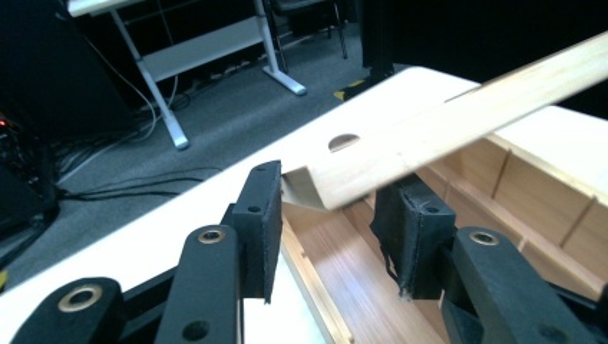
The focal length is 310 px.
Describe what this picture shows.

A black two-fingered gripper is at a flat piece of light wood above an open wooden box with compartments on a white table, with a carpeted floor, cables and another table's legs in the background.

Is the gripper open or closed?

The gripper is open, with a gap between its two black fingers.

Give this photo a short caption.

Robot gripper at a wooden box

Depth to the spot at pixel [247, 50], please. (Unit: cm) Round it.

234

